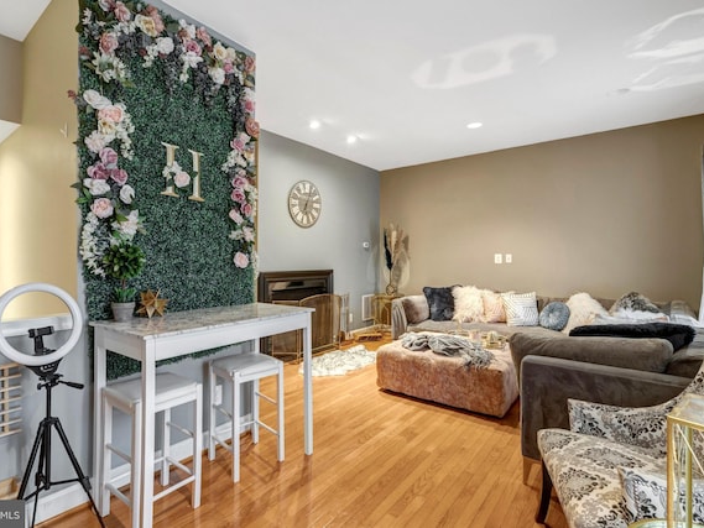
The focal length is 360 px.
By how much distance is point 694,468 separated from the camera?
1.26 metres

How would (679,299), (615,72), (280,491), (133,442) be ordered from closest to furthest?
(133,442) < (280,491) < (615,72) < (679,299)

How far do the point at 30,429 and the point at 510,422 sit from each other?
2.99 meters

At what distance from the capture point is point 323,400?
3132 millimetres

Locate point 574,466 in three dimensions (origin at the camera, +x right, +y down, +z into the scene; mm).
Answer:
(806, 737, 1348)

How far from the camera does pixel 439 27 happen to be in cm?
239

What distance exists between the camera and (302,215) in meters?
4.78

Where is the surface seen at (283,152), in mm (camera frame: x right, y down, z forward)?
(-872, -1411, 4509)

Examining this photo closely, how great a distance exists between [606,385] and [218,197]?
2.41 meters

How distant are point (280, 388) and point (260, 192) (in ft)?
8.82

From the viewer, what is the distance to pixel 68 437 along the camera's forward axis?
1.70 meters

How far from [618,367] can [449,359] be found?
139 cm

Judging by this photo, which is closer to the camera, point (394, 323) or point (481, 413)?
point (481, 413)

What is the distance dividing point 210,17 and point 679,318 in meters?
4.59

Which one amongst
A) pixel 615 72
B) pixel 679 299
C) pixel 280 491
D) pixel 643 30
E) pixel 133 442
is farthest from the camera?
pixel 679 299

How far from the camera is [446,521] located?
1707mm

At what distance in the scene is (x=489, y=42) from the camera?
2.57 meters

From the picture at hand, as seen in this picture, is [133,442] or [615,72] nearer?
[133,442]

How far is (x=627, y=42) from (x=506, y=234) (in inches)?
110

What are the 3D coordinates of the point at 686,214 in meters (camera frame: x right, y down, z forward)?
(3.57, -0.53, 4.04)

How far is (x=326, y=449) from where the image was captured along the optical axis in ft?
7.62

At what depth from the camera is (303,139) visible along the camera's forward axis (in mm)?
4591

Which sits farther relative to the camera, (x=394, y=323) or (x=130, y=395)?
(x=394, y=323)
